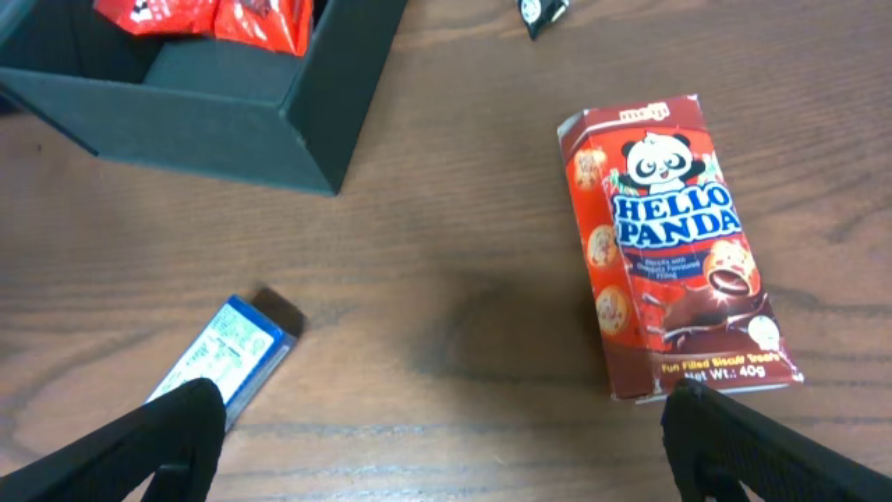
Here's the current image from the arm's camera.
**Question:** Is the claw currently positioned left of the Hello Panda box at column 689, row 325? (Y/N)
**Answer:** Y

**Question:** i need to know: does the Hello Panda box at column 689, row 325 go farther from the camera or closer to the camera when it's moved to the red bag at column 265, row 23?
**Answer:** farther

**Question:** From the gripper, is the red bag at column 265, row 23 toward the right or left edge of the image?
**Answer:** left

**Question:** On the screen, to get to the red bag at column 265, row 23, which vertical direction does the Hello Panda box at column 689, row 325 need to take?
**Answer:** up

